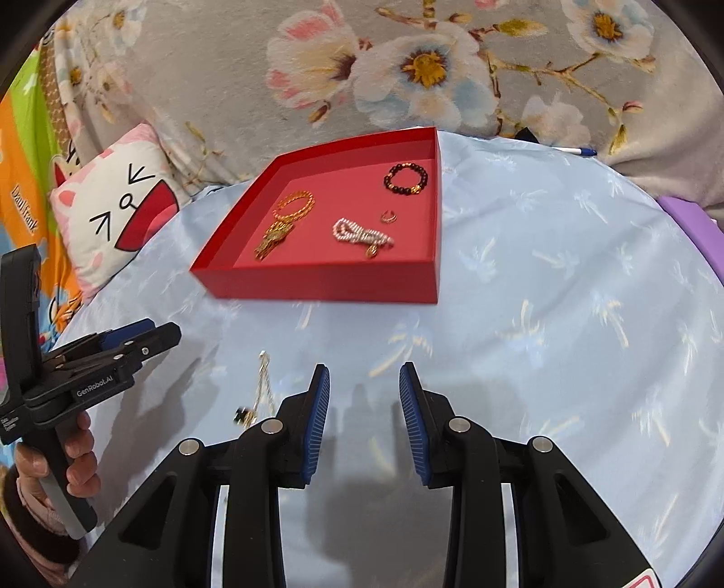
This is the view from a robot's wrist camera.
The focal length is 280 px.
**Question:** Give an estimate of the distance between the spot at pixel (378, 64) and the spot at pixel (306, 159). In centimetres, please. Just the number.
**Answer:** 19

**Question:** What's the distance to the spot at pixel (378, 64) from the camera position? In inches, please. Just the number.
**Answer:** 12

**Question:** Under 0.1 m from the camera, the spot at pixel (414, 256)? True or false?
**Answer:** false

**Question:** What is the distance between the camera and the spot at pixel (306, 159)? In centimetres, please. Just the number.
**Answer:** 37

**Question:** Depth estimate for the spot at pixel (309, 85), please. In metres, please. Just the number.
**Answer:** 0.35

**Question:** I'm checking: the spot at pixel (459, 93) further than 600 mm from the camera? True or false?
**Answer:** false

